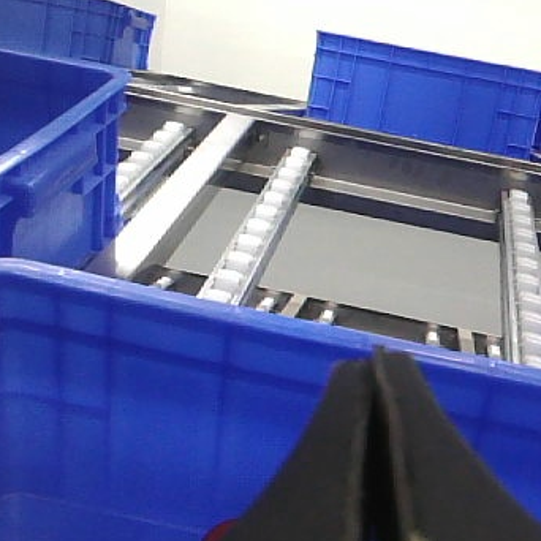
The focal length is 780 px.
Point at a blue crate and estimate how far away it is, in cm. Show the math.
Pixel: (372, 86)
Edges: (314, 75), (538, 116)
Span in pixels = sqrt((538 - 314)**2 + (116 - 75)**2) = 228 px
True span ~ 41.3 cm
Depth = focal length * true span / span in pixels = 780 * 41.3 / 228 = 141.3 cm
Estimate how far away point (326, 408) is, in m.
0.096
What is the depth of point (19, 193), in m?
0.535
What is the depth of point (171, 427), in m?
0.440
